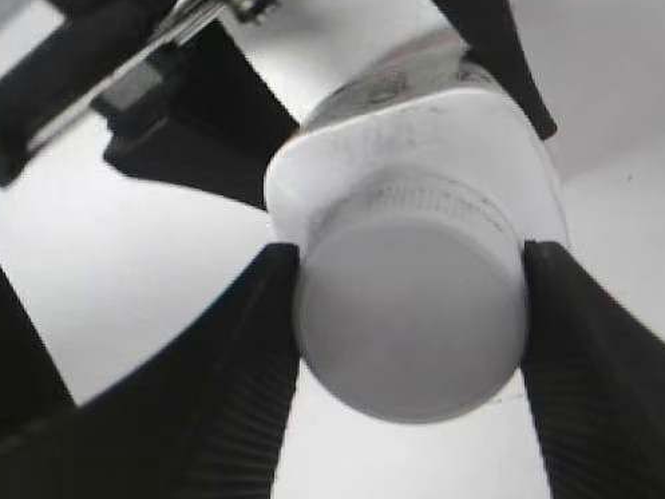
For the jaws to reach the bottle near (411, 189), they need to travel zero centimetres to the left, two centimetres up and zero centimetres forward.
